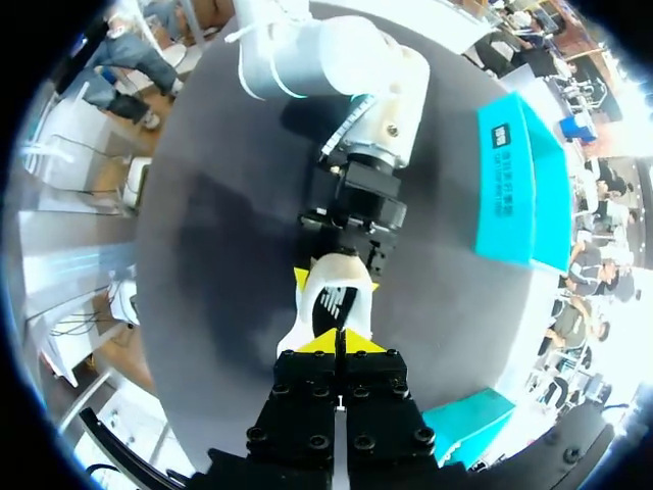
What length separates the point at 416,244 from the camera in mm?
356

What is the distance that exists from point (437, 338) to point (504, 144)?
1.415ft

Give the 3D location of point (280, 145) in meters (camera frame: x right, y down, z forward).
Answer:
(-0.094, -0.162, 0.292)

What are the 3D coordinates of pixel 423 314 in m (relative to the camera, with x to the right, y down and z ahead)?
(0.156, 0.121, 0.372)

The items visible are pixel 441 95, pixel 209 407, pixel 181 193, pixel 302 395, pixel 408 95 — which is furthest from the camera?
pixel 441 95

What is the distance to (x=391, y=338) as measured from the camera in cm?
36.0

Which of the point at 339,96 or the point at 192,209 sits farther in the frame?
the point at 339,96

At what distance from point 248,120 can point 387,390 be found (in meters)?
0.373

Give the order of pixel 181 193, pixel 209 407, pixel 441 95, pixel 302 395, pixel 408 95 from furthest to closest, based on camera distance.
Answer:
pixel 441 95
pixel 209 407
pixel 181 193
pixel 408 95
pixel 302 395

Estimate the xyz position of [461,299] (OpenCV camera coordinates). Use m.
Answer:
(0.253, 0.102, 0.393)

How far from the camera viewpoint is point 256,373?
30.9cm

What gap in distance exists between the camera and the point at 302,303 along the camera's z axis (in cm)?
25.0

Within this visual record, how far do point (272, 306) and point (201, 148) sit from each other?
28.0cm

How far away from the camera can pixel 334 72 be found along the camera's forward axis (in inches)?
6.10

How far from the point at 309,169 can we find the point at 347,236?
124 mm

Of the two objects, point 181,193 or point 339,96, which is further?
point 339,96

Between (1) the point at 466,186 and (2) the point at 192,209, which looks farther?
(1) the point at 466,186

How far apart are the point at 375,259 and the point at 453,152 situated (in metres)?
0.289

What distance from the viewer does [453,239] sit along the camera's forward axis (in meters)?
0.375

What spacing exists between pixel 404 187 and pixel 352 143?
0.144 metres

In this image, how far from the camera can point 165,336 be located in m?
0.265

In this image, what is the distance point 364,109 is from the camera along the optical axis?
0.695ft

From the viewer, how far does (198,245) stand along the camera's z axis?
275mm
